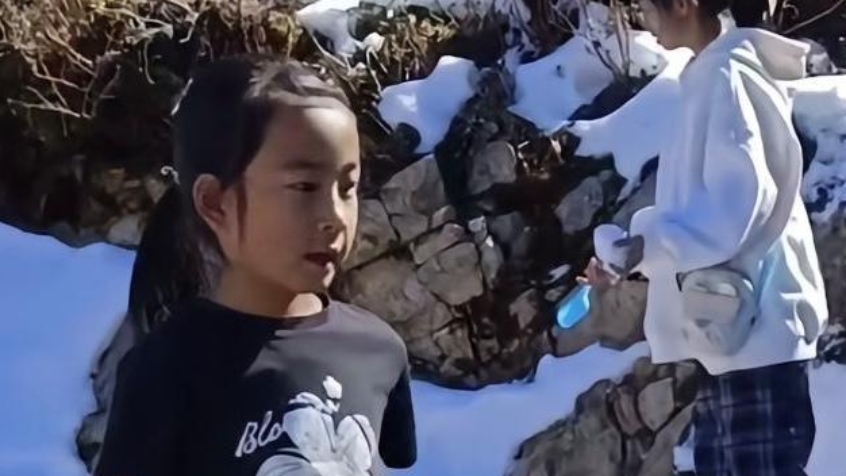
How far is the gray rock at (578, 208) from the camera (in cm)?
590.6
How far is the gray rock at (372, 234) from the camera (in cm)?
604.3
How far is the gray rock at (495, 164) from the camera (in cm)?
604.7
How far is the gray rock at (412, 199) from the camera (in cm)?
604.3
